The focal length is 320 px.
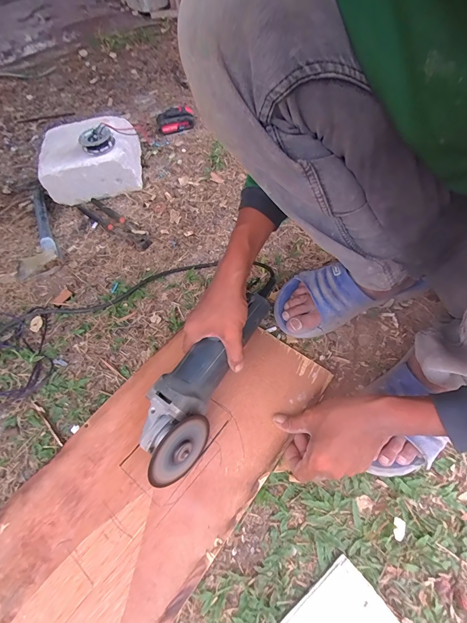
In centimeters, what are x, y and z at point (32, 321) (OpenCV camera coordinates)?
(-35.5, 1.8, 55.8)

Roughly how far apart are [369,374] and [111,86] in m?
1.300

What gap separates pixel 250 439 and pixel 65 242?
0.567 m

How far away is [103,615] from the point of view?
13.64 inches

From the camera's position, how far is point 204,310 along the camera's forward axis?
423 mm

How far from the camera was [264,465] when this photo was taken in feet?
1.398

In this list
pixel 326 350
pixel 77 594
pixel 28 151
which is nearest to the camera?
pixel 77 594

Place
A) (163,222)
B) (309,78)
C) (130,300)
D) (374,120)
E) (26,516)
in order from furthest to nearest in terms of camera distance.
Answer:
(163,222), (130,300), (26,516), (374,120), (309,78)

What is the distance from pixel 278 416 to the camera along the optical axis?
0.449 m

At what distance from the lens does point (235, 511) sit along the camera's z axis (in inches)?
15.67

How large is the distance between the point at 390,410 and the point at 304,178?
0.857ft

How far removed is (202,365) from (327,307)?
0.222 m

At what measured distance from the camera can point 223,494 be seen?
0.409 meters

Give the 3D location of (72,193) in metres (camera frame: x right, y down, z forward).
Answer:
(-0.375, -0.276, 0.736)

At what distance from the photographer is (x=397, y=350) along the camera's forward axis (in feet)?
1.694

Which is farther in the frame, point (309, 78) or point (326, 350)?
point (326, 350)

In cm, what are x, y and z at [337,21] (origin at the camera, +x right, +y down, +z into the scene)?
(7.2, -20.1, 21.9)

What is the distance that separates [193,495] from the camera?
410mm

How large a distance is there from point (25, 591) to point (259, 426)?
0.328 m

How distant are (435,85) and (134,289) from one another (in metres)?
0.507

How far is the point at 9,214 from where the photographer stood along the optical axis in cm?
77.3

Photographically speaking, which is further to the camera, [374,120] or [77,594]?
[77,594]

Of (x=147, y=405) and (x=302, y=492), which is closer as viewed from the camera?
(x=302, y=492)
